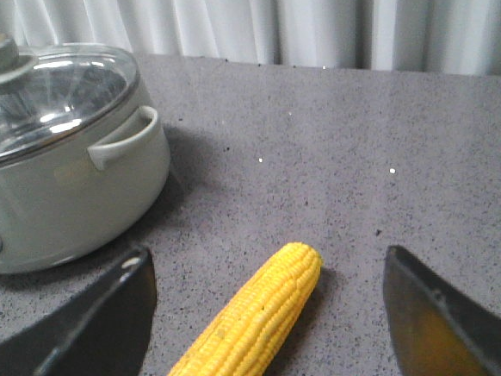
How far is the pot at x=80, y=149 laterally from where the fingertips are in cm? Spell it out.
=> Left by fifteen centimetres.
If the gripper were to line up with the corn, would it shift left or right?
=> Left.
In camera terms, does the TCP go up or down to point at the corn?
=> Down.
